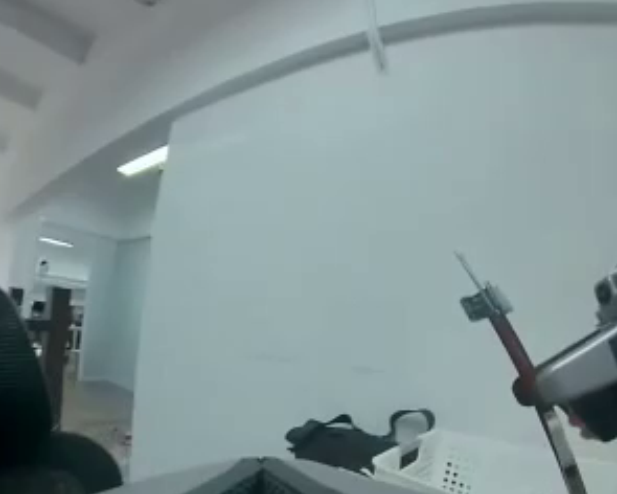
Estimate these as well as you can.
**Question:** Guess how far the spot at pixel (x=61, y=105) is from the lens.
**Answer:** 2.50 m

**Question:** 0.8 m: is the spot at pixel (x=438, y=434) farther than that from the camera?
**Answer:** nope

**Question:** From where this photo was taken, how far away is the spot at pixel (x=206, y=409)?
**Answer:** 0.99 m

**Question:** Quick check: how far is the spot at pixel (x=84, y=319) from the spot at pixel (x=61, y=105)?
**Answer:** 2.93 m

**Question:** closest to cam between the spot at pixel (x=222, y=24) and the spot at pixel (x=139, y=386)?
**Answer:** the spot at pixel (x=139, y=386)

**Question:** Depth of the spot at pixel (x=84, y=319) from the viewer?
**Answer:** 3.81 m

